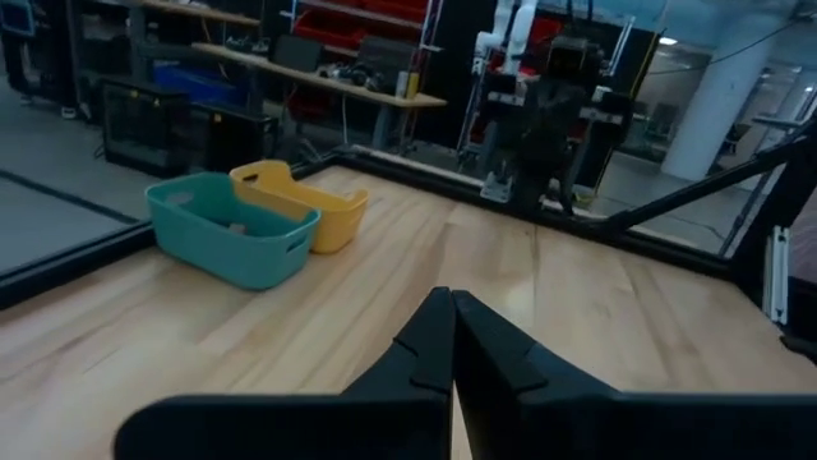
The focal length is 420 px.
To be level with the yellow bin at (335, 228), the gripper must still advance 34.1 cm.
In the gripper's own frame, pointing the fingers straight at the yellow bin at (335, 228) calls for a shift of 9.7 cm to the left and 9.5 cm down.
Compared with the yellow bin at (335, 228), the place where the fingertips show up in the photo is lower.
